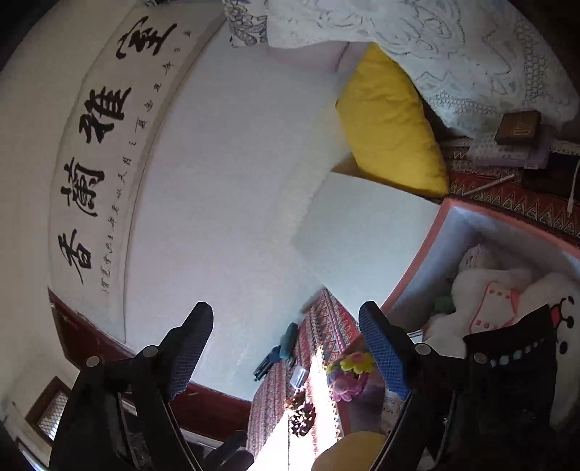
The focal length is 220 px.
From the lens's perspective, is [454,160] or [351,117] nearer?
[454,160]

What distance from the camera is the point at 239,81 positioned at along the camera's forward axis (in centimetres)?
63.9

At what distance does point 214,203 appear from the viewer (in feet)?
2.58

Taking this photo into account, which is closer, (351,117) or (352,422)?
(352,422)

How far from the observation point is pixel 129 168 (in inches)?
28.61

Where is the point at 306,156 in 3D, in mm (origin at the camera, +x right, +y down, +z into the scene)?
(78, -315, 740)

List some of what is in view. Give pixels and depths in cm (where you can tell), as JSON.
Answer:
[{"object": "small brown book-like box", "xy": [520, 127]}, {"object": "pink-rimmed box", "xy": [410, 268], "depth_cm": 26.4}]

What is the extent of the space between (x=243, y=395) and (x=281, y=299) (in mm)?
781

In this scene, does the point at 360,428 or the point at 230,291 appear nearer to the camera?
the point at 360,428

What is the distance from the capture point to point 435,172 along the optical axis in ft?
1.25

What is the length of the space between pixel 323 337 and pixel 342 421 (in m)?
0.43

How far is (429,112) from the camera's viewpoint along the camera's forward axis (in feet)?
1.26

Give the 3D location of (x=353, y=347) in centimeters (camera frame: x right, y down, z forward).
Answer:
(9.9, 14.8, 28.8)

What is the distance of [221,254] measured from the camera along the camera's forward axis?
2.785ft

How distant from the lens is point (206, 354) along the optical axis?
3.350 ft

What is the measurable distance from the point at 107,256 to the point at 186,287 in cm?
46.9

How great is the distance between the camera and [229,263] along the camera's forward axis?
0.86 metres

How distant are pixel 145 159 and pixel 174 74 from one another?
1.231 ft
